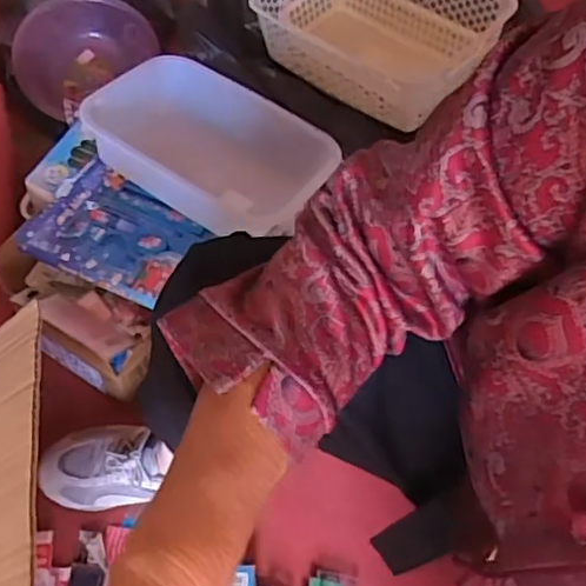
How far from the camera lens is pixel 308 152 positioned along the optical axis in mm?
840

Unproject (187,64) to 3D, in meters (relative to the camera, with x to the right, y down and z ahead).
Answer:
(-0.141, -0.304, 0.847)

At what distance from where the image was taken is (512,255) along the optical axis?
0.28 metres

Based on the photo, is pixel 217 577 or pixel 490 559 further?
pixel 490 559

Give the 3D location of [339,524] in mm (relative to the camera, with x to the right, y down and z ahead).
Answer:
(48, 258, 751)

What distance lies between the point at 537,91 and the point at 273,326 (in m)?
0.14

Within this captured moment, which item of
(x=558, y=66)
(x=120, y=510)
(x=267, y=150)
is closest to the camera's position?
(x=558, y=66)

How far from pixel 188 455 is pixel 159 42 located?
38.91 inches

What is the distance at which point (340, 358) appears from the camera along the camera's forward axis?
1.031 ft

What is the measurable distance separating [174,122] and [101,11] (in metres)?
0.42

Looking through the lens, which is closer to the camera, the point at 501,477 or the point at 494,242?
the point at 494,242

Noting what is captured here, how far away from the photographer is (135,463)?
68.7cm

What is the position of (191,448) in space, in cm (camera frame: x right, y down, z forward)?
(-4.4, 6.7, 27.6)

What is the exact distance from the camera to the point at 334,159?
2.745 ft

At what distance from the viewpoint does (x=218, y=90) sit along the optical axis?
2.765 ft

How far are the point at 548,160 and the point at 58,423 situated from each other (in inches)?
28.92

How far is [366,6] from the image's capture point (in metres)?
0.98

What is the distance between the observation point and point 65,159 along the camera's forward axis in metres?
0.85

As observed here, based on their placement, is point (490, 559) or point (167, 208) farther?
point (167, 208)

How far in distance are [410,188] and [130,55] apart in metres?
0.99

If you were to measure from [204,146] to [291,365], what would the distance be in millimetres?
584

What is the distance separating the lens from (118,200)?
0.79 m

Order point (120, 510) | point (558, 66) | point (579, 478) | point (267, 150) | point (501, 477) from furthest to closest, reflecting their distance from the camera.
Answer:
point (267, 150), point (120, 510), point (501, 477), point (579, 478), point (558, 66)
